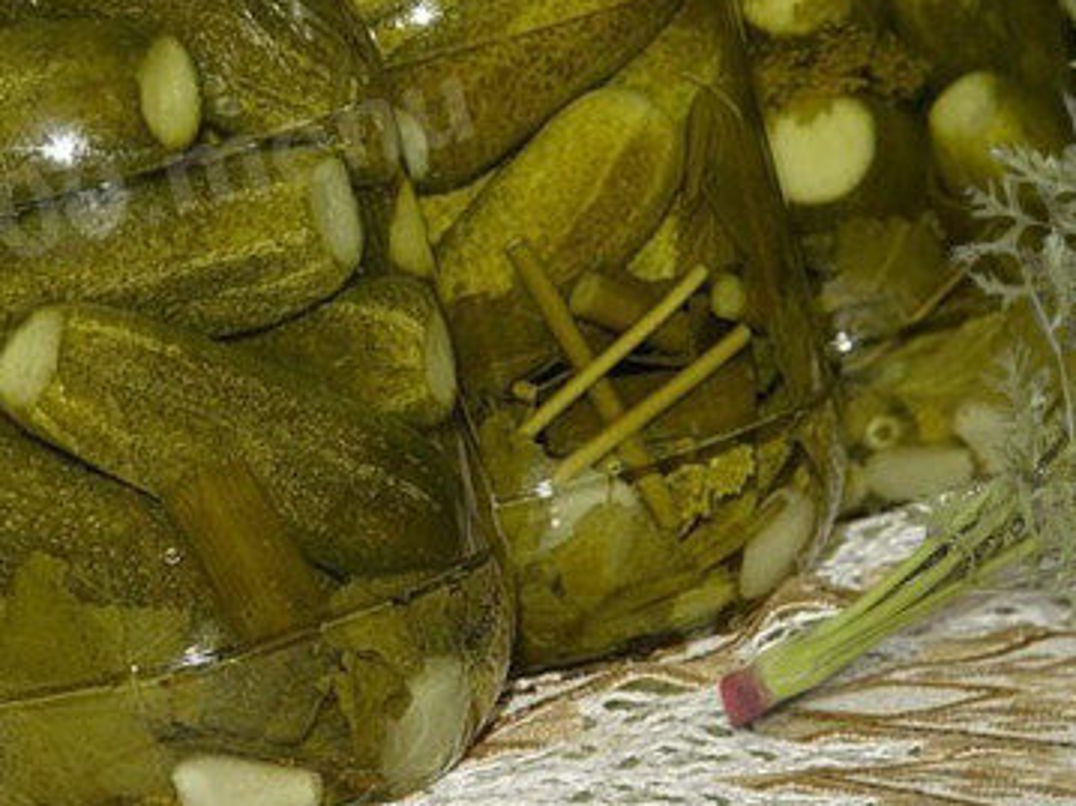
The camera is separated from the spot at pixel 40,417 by 1005 millimeters.
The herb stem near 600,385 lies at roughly 1091 millimeters from the camera.
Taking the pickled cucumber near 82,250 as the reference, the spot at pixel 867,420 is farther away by 174 millimeters.
